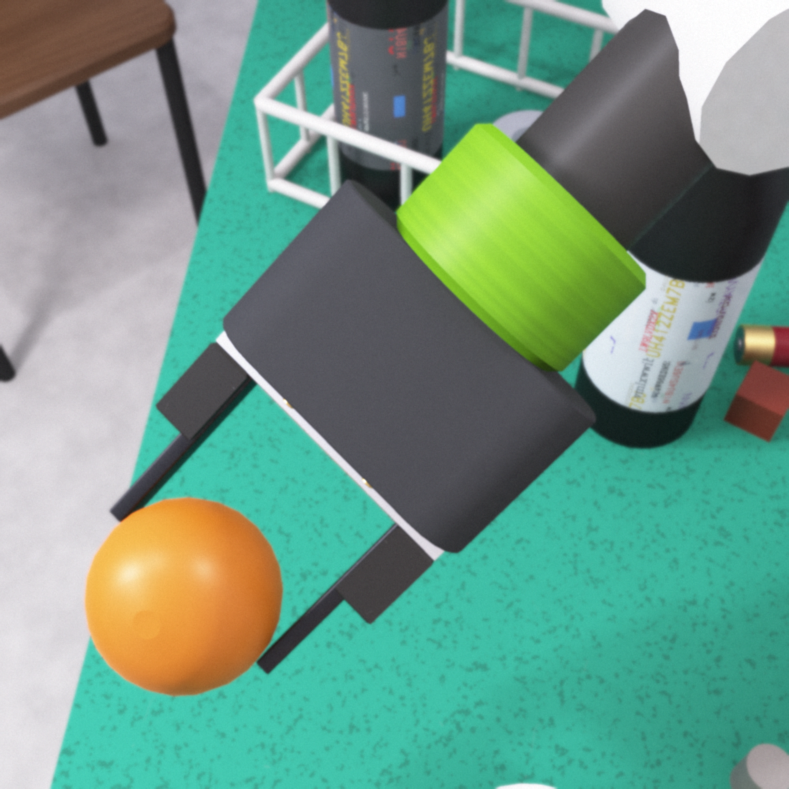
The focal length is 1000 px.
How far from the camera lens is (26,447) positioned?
1469 millimetres

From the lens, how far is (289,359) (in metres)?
0.297

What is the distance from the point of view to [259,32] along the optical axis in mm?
838

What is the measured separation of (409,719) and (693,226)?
279 mm

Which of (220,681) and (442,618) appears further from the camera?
(442,618)

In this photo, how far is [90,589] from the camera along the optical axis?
31.3 cm

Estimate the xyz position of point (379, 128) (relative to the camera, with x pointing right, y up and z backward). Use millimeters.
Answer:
(-10, 174, -654)

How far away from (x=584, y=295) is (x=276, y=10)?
26.52 inches

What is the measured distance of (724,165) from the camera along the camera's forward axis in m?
0.280

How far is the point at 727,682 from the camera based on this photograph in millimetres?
519

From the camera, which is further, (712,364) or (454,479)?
(712,364)

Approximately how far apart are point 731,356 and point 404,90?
268 millimetres

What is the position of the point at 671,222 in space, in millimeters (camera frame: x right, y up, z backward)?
(126, 78, -455)

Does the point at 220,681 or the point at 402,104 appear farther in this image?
the point at 402,104

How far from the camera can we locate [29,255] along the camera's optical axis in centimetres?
168.9

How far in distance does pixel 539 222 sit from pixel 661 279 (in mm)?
237

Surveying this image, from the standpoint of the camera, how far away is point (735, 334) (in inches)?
25.12
